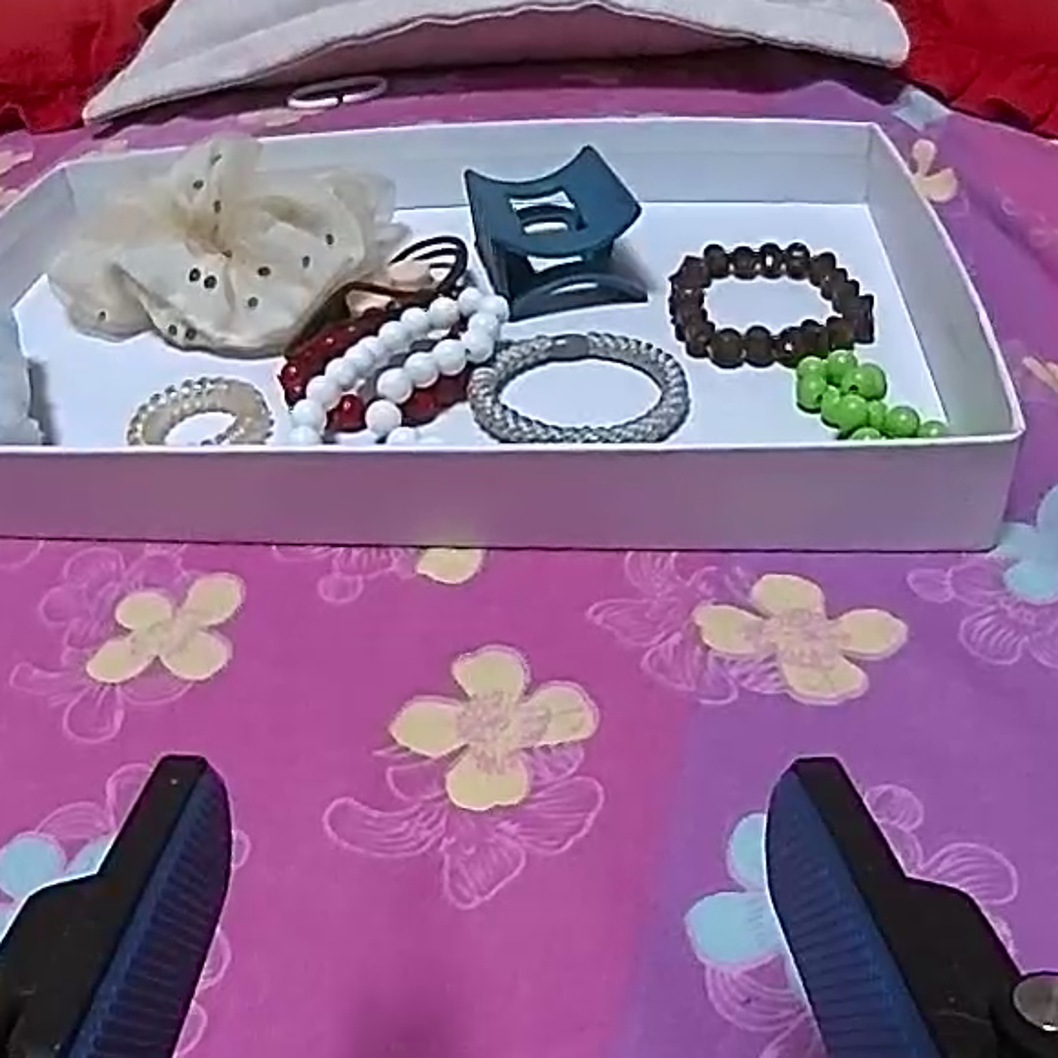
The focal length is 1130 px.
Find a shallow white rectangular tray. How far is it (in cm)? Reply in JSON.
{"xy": [400, 495], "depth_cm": 26.5}
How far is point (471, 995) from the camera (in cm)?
17.8
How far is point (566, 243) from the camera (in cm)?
34.3
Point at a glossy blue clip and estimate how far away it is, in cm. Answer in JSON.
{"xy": [555, 248], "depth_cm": 33.9}
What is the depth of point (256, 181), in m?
0.38
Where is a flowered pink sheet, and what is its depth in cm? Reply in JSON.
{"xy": [473, 664], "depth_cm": 24.1}
